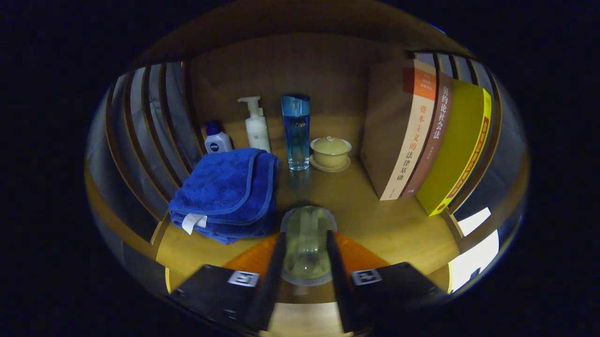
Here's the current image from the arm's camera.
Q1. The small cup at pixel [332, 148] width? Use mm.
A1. Looks like 78 millimetres.

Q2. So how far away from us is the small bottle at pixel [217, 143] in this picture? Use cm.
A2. 30 centimetres or so.

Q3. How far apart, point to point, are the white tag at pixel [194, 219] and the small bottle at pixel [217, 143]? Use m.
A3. Around 0.21 metres.

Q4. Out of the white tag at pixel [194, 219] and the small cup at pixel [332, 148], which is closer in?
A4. The closer one is the white tag.

